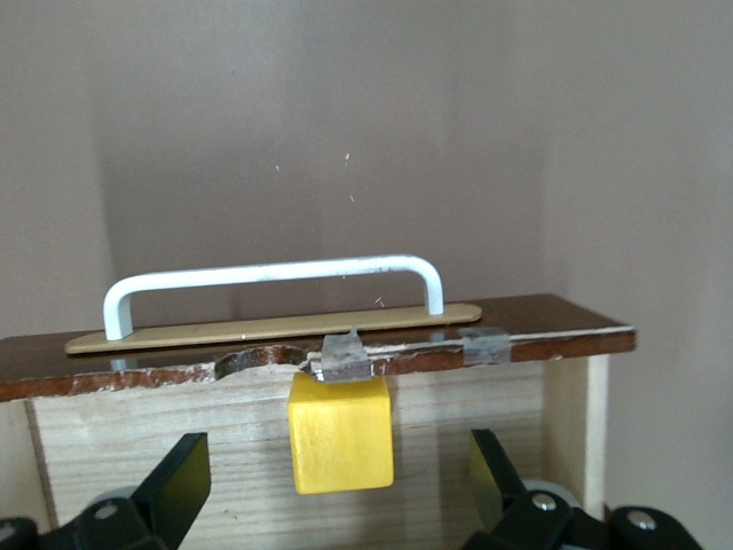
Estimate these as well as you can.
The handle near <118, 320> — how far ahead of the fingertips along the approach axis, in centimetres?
5.4
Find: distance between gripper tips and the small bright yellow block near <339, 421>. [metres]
0.040
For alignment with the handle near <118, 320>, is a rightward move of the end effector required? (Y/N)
N
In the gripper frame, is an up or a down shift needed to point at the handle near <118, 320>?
up
